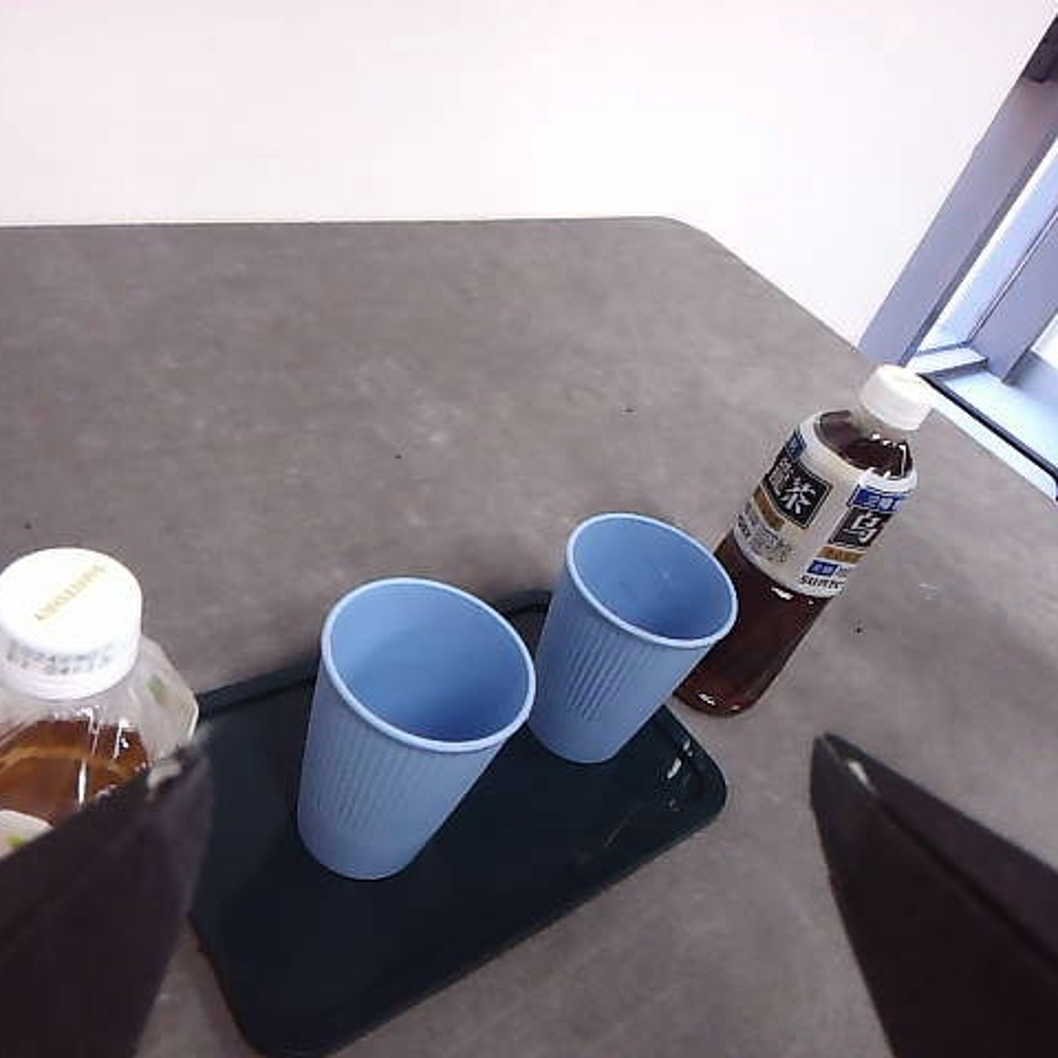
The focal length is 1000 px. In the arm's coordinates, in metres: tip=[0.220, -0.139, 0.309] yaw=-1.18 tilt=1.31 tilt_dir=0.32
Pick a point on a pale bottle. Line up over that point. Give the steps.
Pale bottle: pixel (47, 717)
Going straight down, the gripper lands: below the picture
Offset right in the picture ≈ -0.082 m
Offset up in the picture ≈ 0.073 m
Picture right, in the arm's axes = (cos(yaw), sin(yaw)) = (cos(-1.18), sin(-1.18)) = (0.381, -0.925)
Picture up, in the arm's axes = (-sin(yaw), cos(yaw)) = (0.925, 0.381)
Move = offset right × picture right + offset up × picture up = -0.082 × (0.381, -0.925) + 0.073 × (0.925, 0.381) = (0.036, 0.104) m
Target = tip + move = (0.220, -0.139) + (0.036, 0.104) = (0.256, -0.035) m
Distance to move = √(0.036² + 0.104²) = 0.110 m
Lined up already (within 0.02 m)? 0.110 ≥ 0.02, so no
